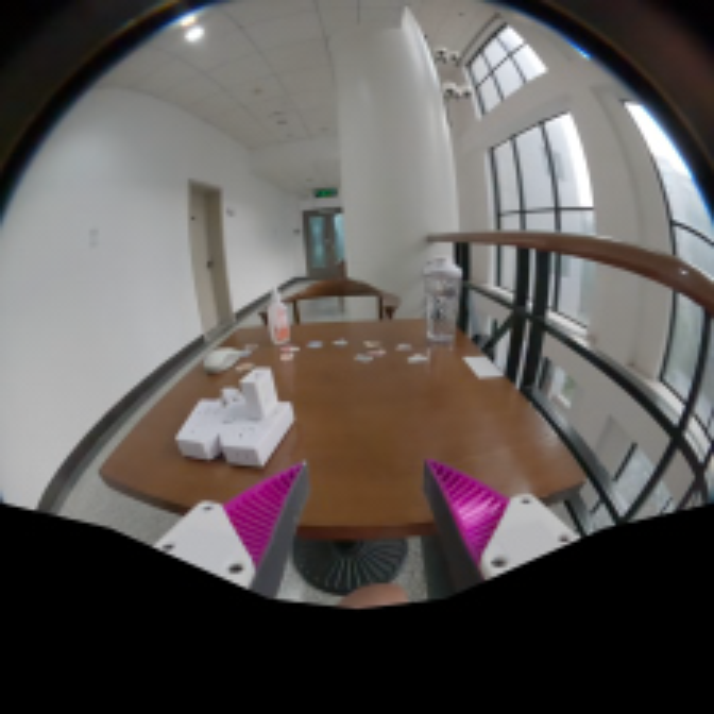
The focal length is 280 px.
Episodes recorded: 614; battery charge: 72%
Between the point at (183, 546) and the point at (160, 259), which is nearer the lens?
Pretty sure it's the point at (183, 546).
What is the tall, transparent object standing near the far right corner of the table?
It is a clear bottle.
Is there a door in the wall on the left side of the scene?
Yes, there is.
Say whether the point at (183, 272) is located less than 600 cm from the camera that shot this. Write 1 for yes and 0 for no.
1
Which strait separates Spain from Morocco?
The Strait of Gibraltar
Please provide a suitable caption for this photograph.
A two-fingered gripper faces a brown table holding various small items in an indoor corridor.
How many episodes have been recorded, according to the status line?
614 episodes
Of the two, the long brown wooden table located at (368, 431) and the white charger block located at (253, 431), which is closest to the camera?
Looks like the white charger block.
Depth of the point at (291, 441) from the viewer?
Somewhere near 35.9 cm.
